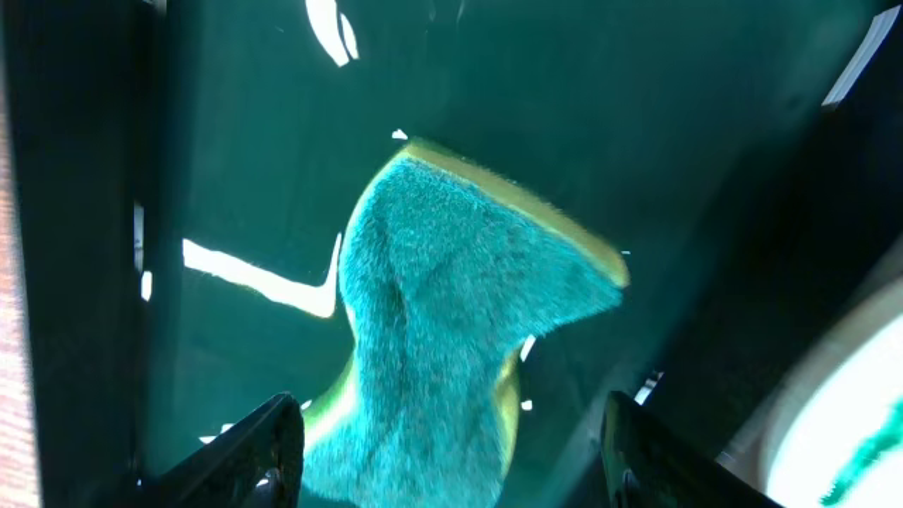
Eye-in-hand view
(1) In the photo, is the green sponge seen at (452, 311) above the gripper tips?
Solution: Yes.
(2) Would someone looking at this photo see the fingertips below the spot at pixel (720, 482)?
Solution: No.
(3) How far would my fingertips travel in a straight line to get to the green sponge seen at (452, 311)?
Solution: The green sponge seen at (452, 311) sits 3.1 cm from the gripper's fingertips.
